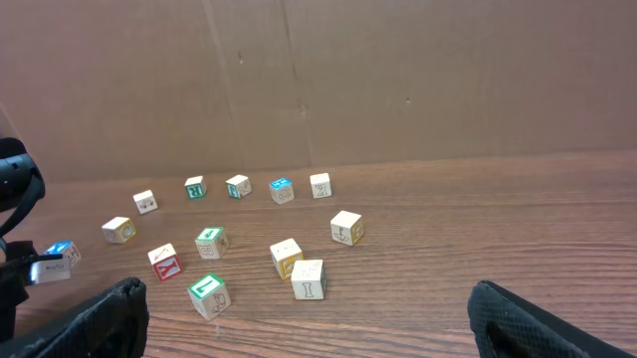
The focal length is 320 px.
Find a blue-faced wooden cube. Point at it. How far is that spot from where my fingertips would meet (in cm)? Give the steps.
Where the fingertips would meet: pixel (315, 295), depth ≈ 9.5 cm
Blue-faced wooden cube: pixel (282, 192), depth ≈ 52.7 cm
Forward = object depth − fingertip depth = 52.7 − 9.5 = 43.2 cm
Right of the fingertips ≈ -5.4 cm
Down from the fingertips ≈ -1.0 cm
Distance = √(forward² + right² + down²) = √(43.2² + (-5.4)² + (-1.0)²) = 43.5 cm
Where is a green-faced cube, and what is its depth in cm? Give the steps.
Position in the image: (209, 291)
Edge pixels: (199, 281), (220, 310)
Apparent size = √((220 − 199)² + (310 − 281)²) = 36 px
True size ≈ 3.9 cm
Depth = focal length × true size ÷ apparent size = 320 × 3.9 ÷ 36 = 34.7 cm
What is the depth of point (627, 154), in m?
0.501
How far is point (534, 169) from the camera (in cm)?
50.4
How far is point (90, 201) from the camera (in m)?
0.682
